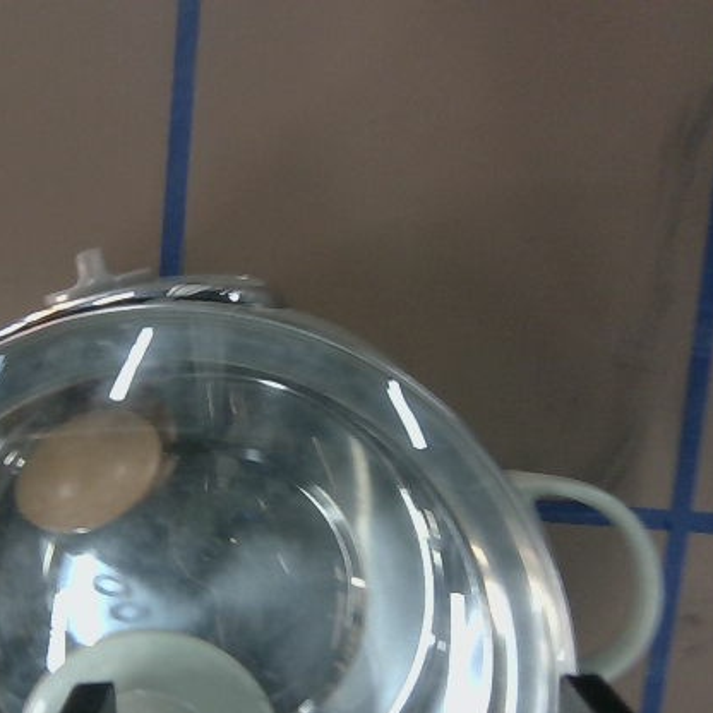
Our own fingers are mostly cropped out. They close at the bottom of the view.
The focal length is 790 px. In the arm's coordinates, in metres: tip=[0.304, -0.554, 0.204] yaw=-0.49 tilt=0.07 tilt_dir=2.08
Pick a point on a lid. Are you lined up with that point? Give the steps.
Lid: pixel (160, 497)
Where the gripper would land: (327, 537)
Error right in the image ≈ -0.063 m
Error up in the image ≈ 0.018 m
Image right, in the arm's axes = (cos(yaw), sin(yaw)) = (cos(-0.49), sin(-0.49)) = (0.882, -0.471)
Image up, in the arm's axes = (-sin(yaw), cos(yaw)) = (0.471, 0.882)
Move = error right × image right + error up × image up = -0.063 × (0.882, -0.471) + 0.018 × (0.471, 0.882) = (-0.047, 0.046) m
Goal = tip + move = (0.304, -0.554) + (-0.047, 0.046) = (0.257, -0.508) m
Distance to move = √((-0.047)² + 0.046²) = 0.066 m
Lined up (within 0.02 m)? 0.066 ≥ 0.02, so no
